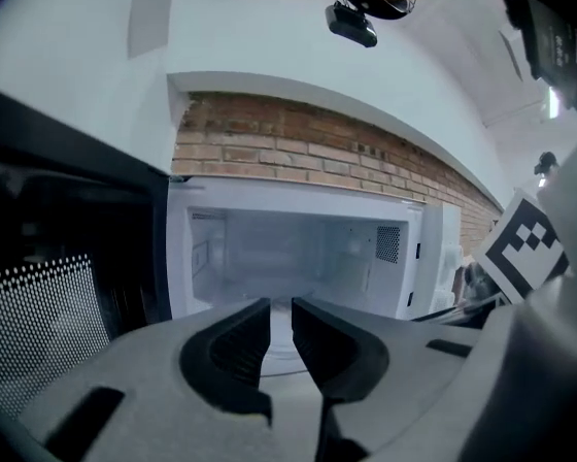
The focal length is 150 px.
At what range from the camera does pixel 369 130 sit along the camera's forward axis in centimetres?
60.9

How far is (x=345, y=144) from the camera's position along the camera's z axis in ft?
1.902

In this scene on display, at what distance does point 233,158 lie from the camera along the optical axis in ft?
1.558

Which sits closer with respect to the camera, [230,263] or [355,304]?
[355,304]

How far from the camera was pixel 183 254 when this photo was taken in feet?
0.430

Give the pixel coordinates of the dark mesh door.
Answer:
[34, 300]

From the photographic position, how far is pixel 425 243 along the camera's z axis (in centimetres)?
19.8

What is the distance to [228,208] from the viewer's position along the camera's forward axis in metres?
0.138

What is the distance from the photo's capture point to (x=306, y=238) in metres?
0.438

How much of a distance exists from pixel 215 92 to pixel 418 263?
31.09 inches

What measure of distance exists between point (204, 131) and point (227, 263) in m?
0.459

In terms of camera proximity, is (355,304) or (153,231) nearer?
(153,231)

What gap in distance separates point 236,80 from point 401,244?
61.9 centimetres

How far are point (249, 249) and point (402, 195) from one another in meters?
0.759

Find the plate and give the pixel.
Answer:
(282, 343)

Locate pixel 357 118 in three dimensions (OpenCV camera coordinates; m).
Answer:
(0.297, -0.474, 0.538)

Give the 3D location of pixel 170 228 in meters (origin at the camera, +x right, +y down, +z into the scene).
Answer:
(-0.109, -0.001, 0.122)

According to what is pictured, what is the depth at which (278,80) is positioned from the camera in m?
0.368

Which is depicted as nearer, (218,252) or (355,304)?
(355,304)
